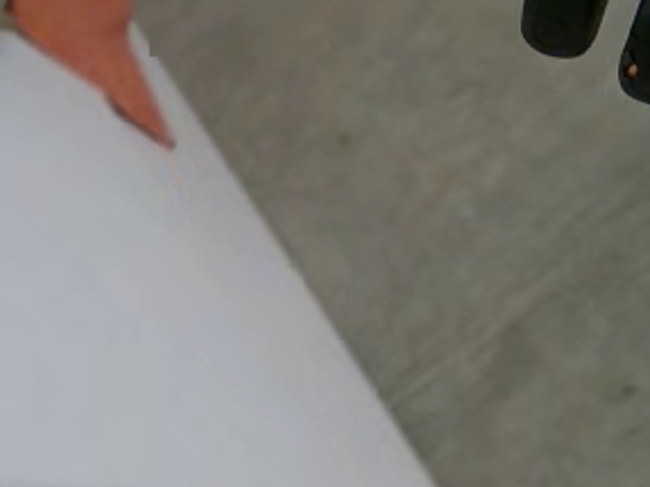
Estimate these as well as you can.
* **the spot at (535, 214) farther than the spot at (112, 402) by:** 11 inches
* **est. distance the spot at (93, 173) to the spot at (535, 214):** 13 inches
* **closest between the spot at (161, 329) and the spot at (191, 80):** the spot at (161, 329)
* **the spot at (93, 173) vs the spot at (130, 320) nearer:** the spot at (130, 320)
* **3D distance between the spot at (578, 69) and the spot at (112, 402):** 18 inches
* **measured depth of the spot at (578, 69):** 27 inches
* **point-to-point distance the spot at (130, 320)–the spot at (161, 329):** 1 inch
